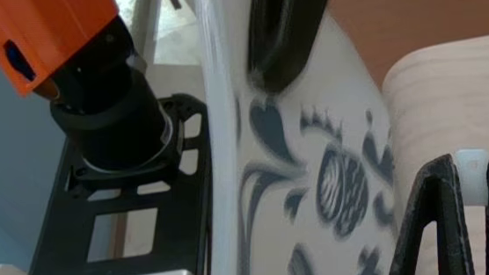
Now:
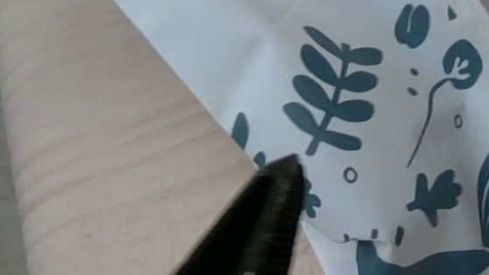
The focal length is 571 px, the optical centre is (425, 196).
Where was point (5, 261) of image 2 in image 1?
hidden
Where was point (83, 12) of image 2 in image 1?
out of view
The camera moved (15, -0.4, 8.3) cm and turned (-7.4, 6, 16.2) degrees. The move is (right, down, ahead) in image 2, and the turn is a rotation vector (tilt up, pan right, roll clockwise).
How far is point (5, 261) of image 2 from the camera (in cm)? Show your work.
Same point in image 1: hidden, so can't triangulate
Depth by eye ≈ 121.1 cm
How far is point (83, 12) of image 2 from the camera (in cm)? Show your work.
Same point in image 1: out of view, so can't triangulate
Depth by eye ≈ 27.0 cm
